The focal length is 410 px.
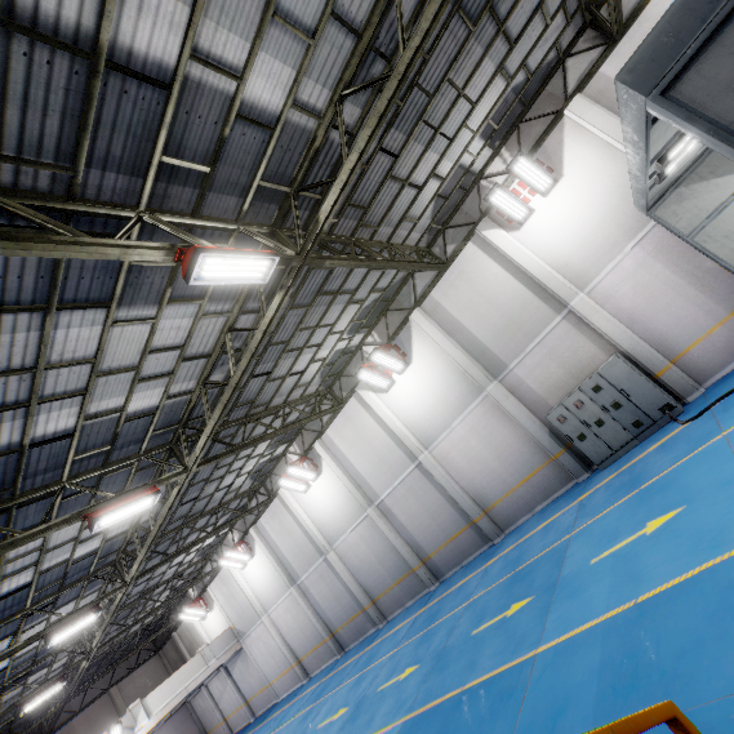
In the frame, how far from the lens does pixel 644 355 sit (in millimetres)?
11675

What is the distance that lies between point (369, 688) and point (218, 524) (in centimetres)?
1302

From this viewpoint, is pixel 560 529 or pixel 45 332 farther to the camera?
pixel 560 529

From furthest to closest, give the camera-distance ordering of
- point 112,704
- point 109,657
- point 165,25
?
point 112,704 → point 109,657 → point 165,25

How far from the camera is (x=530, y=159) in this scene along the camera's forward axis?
38.4ft

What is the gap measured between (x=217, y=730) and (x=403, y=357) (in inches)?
1301

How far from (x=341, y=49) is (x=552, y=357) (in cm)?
1038

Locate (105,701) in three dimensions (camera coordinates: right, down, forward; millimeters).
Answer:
(-18772, 23918, 30229)

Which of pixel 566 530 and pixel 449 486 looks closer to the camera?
pixel 566 530

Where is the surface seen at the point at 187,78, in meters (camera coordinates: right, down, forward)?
(-2.46, -3.98, 5.60)

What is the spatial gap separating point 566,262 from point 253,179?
961 cm

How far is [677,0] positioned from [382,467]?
1644 cm

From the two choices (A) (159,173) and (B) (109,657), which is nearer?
(A) (159,173)

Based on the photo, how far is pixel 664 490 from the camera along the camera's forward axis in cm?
819

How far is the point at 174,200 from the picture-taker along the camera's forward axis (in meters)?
6.82

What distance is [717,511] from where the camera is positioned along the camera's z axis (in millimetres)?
6276

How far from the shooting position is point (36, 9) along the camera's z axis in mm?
4188

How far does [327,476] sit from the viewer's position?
19799 mm

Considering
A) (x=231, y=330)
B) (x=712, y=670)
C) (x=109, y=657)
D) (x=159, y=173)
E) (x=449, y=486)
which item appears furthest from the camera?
(x=109, y=657)

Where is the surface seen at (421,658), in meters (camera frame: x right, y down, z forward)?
(1.48, 7.93, 11.43)

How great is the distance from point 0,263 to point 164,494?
11.4m

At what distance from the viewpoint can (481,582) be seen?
12.8 m

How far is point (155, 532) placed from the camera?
14.1 metres
